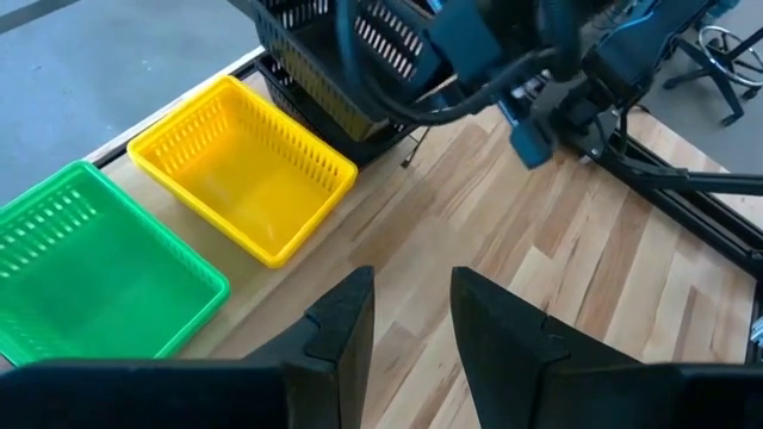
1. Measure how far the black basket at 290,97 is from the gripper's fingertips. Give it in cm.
34.6 centimetres.
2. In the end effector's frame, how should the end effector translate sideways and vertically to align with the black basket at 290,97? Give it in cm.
Left by 11.0 centimetres, then up by 3.7 centimetres.
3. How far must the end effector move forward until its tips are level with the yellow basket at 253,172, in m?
0.279 metres.
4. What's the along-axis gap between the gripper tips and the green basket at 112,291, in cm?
18.1 centimetres.
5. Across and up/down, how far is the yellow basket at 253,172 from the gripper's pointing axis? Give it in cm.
Left by 14.1 centimetres, then down by 3.3 centimetres.
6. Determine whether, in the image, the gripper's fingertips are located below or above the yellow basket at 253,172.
Below.
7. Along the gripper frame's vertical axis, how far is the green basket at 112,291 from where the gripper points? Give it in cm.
Down by 11.1 centimetres.
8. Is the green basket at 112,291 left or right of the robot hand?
Left.
